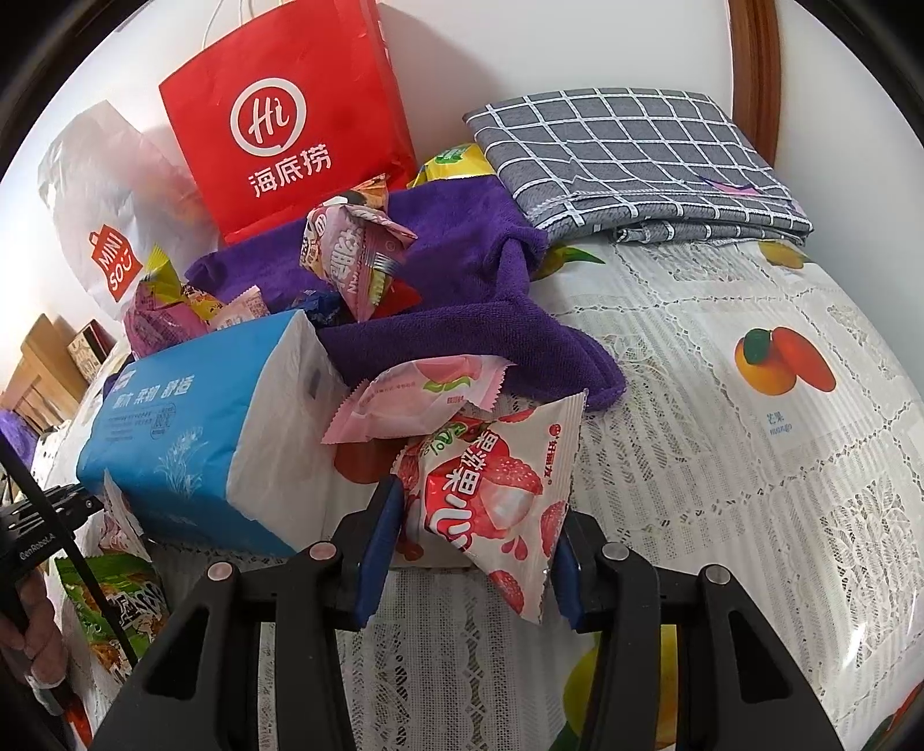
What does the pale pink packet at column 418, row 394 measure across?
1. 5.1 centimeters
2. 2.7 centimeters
2.
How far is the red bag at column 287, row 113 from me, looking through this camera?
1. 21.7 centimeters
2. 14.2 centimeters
1.
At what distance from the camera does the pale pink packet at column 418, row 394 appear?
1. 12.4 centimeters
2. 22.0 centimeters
1.
